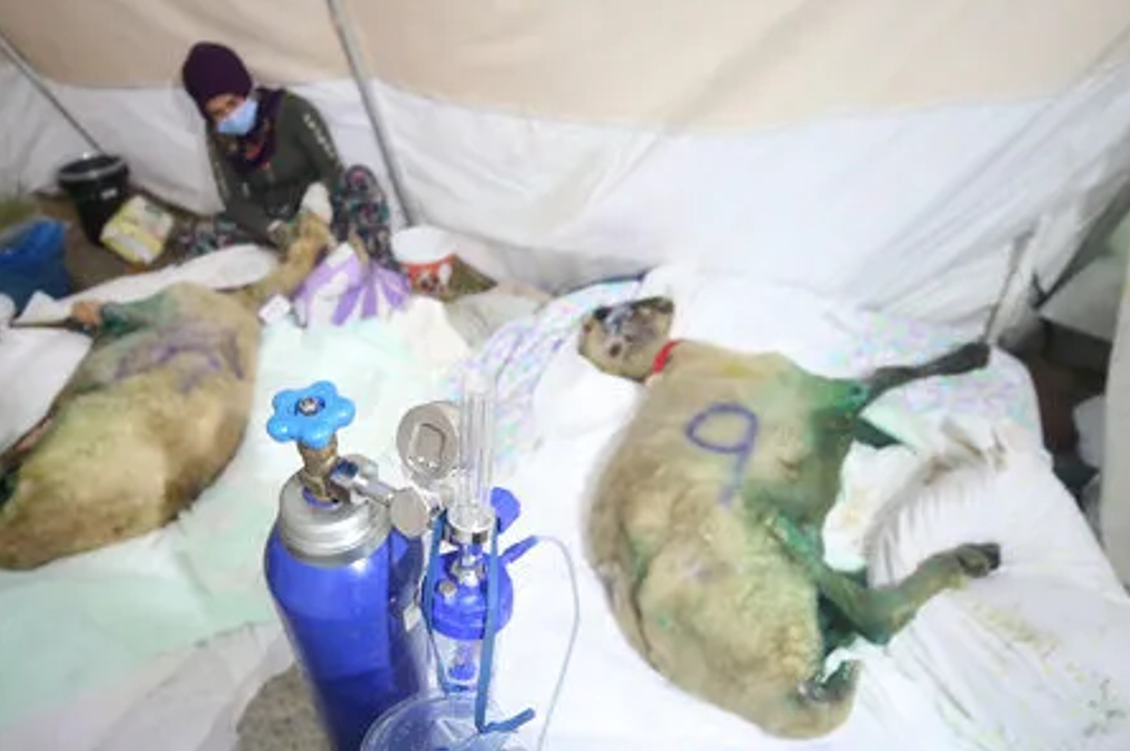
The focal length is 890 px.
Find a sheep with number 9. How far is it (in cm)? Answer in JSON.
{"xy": [745, 518], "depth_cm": 140.2}
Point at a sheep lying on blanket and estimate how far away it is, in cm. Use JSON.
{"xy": [113, 427], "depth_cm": 171.0}
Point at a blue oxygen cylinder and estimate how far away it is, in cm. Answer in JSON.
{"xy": [354, 633], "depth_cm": 98.5}
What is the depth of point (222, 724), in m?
1.542
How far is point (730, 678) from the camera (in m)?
1.339
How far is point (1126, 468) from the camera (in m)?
1.576
